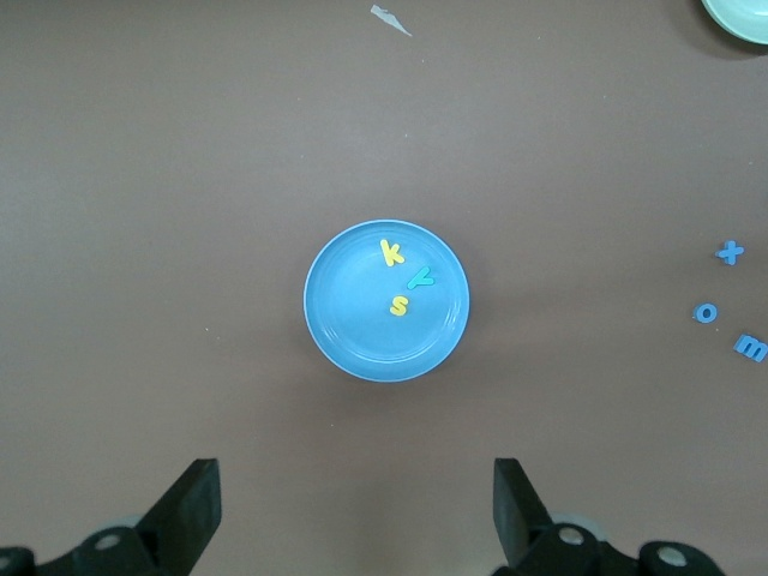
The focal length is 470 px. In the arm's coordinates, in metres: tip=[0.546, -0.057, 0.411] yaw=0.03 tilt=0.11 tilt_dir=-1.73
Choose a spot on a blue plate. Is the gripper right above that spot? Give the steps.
Blue plate: pixel (385, 288)
Going straight down, the gripper lands at: (385, 278)
Error right in the image ~ 0.000 m
Error up in the image ~ -0.012 m
Image right, in the arm's axes = (cos(yaw), sin(yaw)) = (cos(0.03), sin(0.03)) = (1.000, 0.030)
Image up, in the arm's axes = (-sin(yaw), cos(yaw)) = (-0.030, 1.000)
Move = error right * image right + error up * image up = 0.000 * (1.000, 0.030) + (-0.012) * (-0.030, 1.000) = (0.000, -0.012) m
New position = tip + move = (0.546, -0.057) + (0.000, -0.012) = (0.546, -0.069) m
Distance to move = sqrt(0.000**2 + (-0.012)**2) = 0.012 m
Lined up (within 0.02 m)? 0.012 < 0.02, so yes
